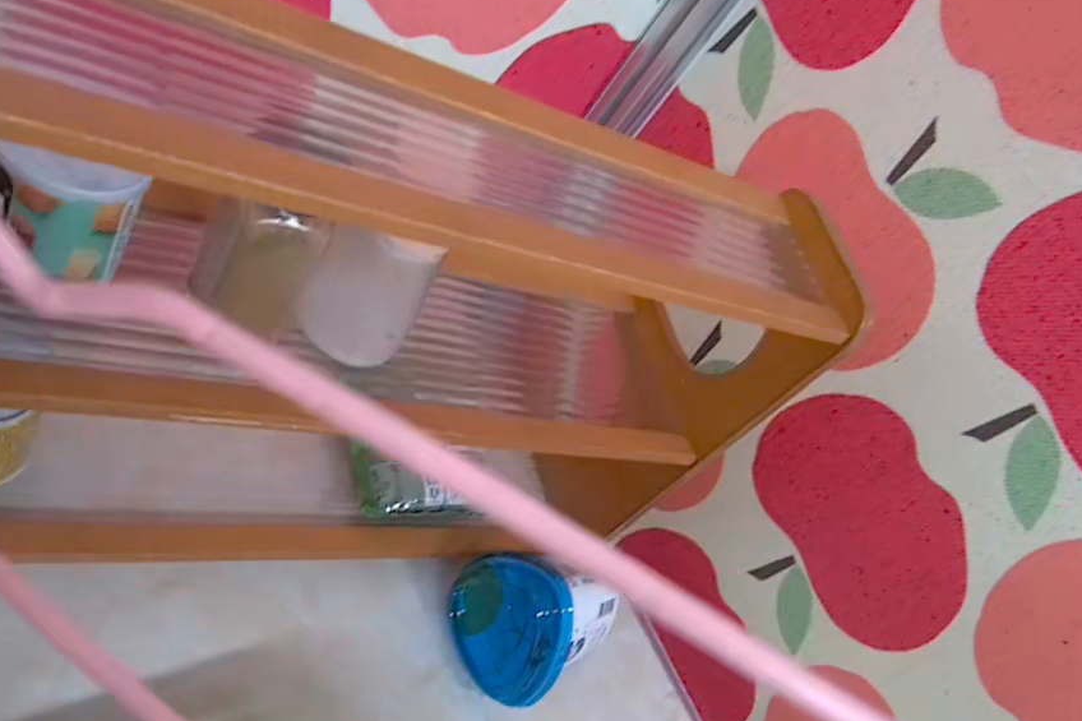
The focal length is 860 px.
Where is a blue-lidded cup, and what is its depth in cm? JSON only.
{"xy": [527, 616], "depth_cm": 57.2}
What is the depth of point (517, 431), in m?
0.511
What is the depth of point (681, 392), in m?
0.607
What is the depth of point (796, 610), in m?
0.687
